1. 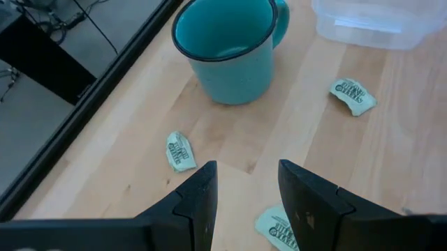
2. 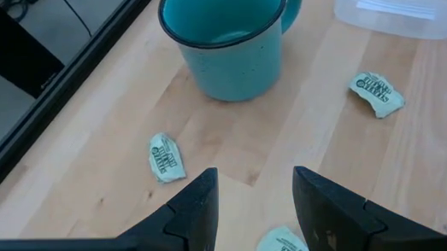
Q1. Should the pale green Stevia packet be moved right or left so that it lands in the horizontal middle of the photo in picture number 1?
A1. Left.

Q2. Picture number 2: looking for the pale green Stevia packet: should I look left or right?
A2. Right.

